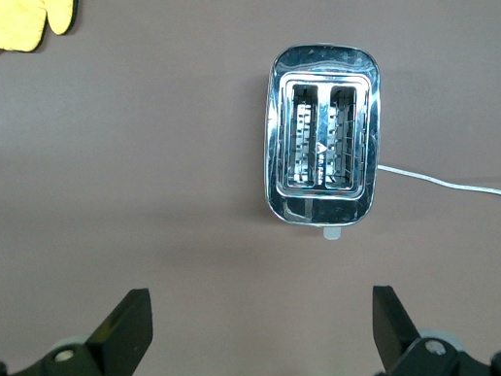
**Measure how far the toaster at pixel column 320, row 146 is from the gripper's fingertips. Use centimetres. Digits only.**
37.6

